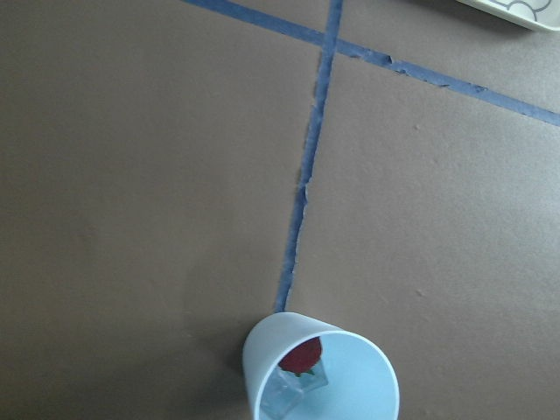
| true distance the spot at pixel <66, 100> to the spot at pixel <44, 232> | 3 inches |
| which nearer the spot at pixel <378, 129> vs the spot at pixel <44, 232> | The spot at pixel <44, 232> |
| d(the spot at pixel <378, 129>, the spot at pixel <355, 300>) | 5 inches |
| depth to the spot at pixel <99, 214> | 10 inches |
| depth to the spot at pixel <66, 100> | 10 inches |
